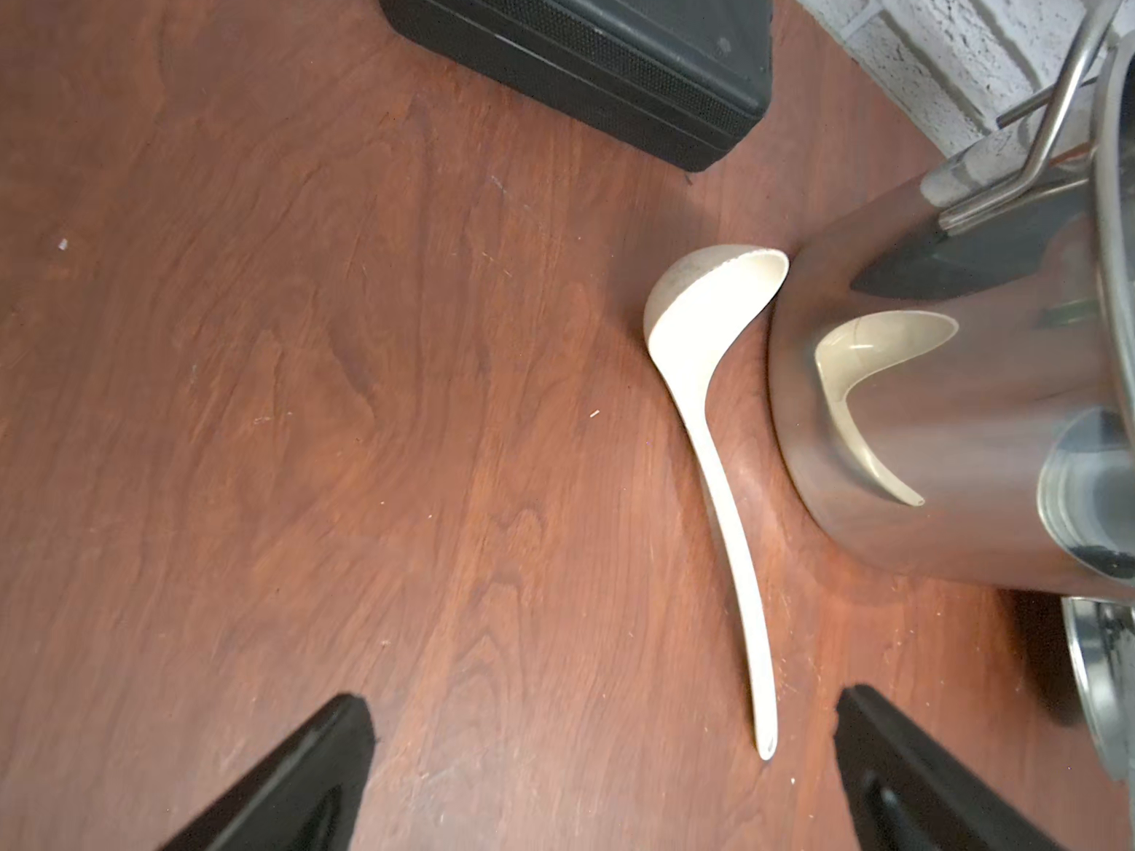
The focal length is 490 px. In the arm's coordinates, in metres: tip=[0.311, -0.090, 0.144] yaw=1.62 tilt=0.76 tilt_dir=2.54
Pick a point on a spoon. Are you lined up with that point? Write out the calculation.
Spoon: at (722, 282)
Going straight down, the gripper lands at: (452, 583)
Error right in the image ≈ 0.104 m
Error up in the image ≈ 0.127 m
Image right, in the arm's axes = (cos(yaw), sin(yaw)) = (cos(1.62), sin(1.62)) = (-0.049, 0.999)
Image up, in the arm's axes = (-sin(yaw), cos(yaw)) = (-0.999, -0.049)
Move = error right * image right + error up * image up = 0.104 * (-0.049, 0.999) + 0.127 * (-0.999, -0.049) = (-0.132, 0.098) m
New position = tip + move = (0.311, -0.090) + (-0.132, 0.098) = (0.179, 0.008) m
Length of the move = sqrt((-0.132)^2 + 0.098^2) = 0.164 m
Lined up (within 0.02 m)? 0.164 >= 0.02, so no
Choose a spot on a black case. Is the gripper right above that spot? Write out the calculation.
Black case: at (644, 54)
Going straight down, the gripper lands at: (452, 583)
Error right in the image ≈ 0.063 m
Error up in the image ≈ 0.216 m
Image right, in the arm's axes = (cos(yaw), sin(yaw)) = (cos(1.62), sin(1.62)) = (-0.049, 0.999)
Image up, in the arm's axes = (-sin(yaw), cos(yaw)) = (-0.999, -0.049)
Move = error right * image right + error up * image up = 0.063 * (-0.049, 0.999) + 0.216 * (-0.999, -0.049) = (-0.219, 0.052) m
New position = tip + move = (0.311, -0.090) + (-0.219, 0.052) = (0.092, -0.038) m
Length of the move = sqrt((-0.219)^2 + 0.052^2) = 0.225 m
Lined up (within 0.02 m)? 0.225 >= 0.02, so no
